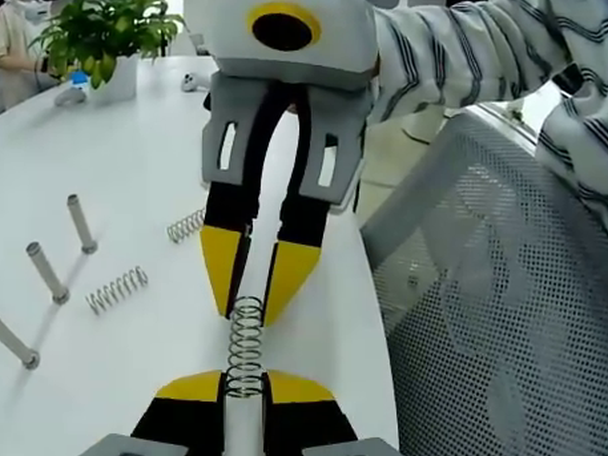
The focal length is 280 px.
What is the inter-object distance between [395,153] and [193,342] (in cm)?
318.2

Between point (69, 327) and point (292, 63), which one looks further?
point (69, 327)

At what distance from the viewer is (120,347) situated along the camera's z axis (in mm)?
148

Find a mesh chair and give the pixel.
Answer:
[499, 311]

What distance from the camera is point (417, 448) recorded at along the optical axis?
0.16m

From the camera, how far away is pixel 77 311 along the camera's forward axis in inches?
6.10

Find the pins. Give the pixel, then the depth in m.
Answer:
(45, 271), 0.135 m

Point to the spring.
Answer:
[246, 335]

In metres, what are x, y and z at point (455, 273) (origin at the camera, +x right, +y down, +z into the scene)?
(0.136, 0.037, 0.221)

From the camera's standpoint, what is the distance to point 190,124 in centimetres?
46.5

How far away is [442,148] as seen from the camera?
241 millimetres

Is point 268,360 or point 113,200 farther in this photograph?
point 113,200

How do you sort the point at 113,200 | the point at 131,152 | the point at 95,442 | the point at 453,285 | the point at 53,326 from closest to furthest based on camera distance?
the point at 95,442, the point at 53,326, the point at 453,285, the point at 113,200, the point at 131,152

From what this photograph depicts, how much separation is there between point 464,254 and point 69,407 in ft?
1.05

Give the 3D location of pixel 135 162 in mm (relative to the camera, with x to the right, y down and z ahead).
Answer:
(-230, -95, 332)

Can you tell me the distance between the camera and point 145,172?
31.7 cm

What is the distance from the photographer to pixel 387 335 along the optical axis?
25.1 cm

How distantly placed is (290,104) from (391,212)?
171mm

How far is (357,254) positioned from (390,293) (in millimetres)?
54

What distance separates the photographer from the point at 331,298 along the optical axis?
22.3 cm
